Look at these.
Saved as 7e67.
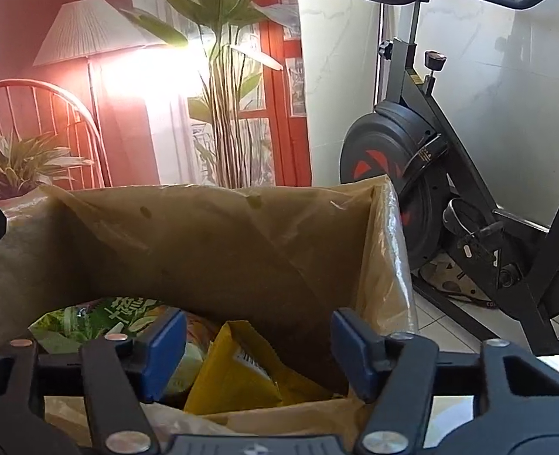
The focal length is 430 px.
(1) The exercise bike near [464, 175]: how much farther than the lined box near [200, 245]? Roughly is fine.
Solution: About 25 in.
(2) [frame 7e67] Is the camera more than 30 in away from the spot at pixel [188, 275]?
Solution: No.
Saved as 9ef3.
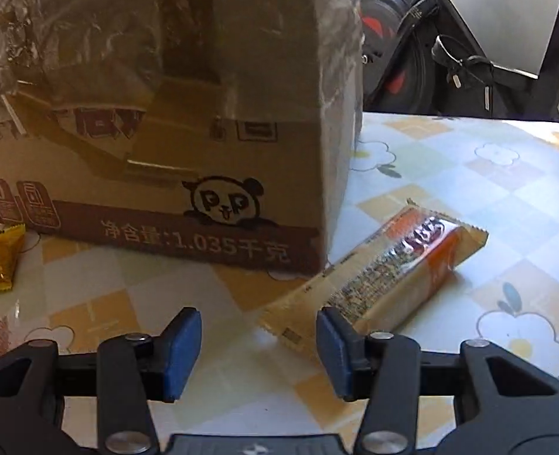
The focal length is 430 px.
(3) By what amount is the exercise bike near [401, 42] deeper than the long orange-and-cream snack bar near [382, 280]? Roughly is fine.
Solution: The exercise bike near [401, 42] is 34 in farther back.
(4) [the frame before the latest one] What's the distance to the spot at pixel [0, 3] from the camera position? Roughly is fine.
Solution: Its depth is about 25 in.
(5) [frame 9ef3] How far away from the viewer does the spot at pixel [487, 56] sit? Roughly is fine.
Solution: 46 in.
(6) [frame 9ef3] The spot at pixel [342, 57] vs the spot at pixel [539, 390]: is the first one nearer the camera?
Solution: No.
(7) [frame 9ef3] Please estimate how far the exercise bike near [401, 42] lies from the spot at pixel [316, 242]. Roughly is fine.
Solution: Roughly 40 in.
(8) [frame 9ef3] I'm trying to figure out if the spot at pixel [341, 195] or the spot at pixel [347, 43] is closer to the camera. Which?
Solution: Pretty sure it's the spot at pixel [347, 43].
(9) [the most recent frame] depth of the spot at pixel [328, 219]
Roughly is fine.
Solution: Somewhere near 9 in.
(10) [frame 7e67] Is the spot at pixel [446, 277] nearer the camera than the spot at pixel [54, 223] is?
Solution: No.
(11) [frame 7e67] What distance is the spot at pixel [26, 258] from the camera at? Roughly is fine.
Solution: Estimated at 12 in.
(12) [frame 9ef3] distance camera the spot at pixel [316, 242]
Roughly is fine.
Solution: Roughly 9 in from the viewpoint.
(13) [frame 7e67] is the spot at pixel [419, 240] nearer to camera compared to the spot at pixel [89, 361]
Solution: No.
